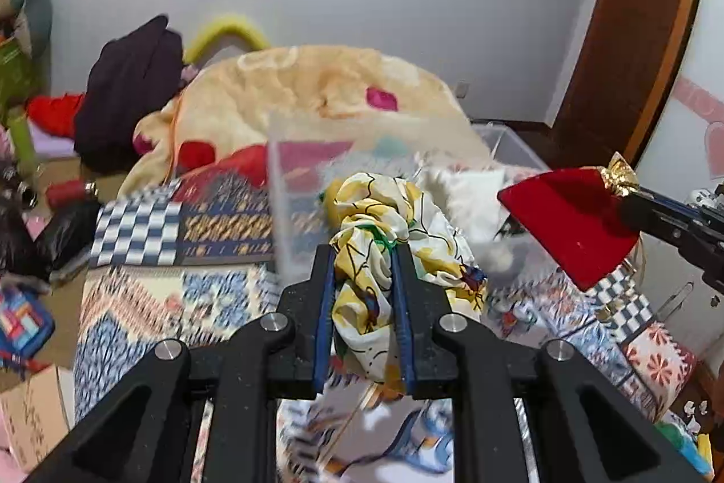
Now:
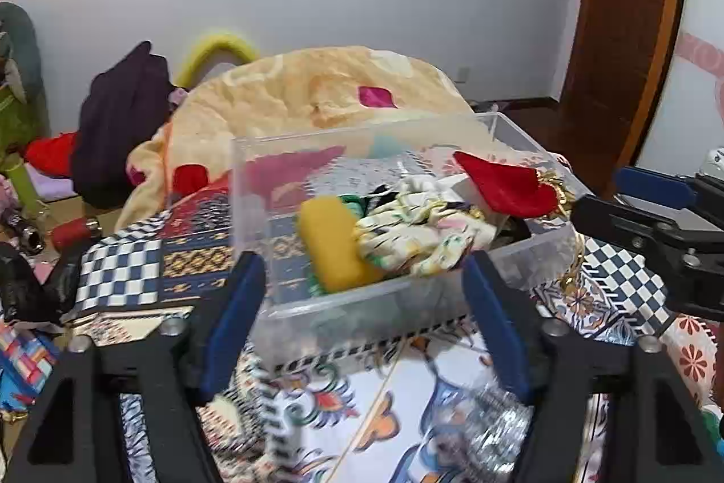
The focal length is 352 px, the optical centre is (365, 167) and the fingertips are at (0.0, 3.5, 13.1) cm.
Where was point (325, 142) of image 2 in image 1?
[335, 135]
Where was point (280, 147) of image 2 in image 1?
[294, 134]
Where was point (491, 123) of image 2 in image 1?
[496, 138]
